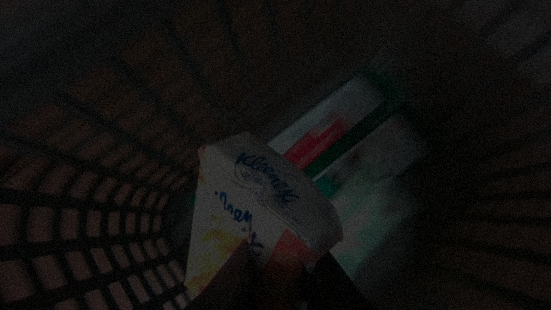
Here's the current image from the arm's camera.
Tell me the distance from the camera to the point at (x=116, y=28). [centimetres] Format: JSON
{"answer_cm": 14.9}

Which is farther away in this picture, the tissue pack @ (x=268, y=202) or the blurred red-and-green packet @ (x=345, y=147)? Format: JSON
{"answer": "blurred red-and-green packet"}

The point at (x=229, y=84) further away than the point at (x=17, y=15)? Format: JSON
{"answer": true}

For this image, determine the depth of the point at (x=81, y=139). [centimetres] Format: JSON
{"answer_cm": 18.6}

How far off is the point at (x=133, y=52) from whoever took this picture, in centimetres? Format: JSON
{"answer_cm": 16.5}

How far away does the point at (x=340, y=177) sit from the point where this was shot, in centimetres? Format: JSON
{"answer_cm": 32.4}

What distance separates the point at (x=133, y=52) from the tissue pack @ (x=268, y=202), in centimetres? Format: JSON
{"answer_cm": 13.9}

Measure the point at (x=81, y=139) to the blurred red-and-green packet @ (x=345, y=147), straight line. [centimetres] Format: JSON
{"answer_cm": 25.8}

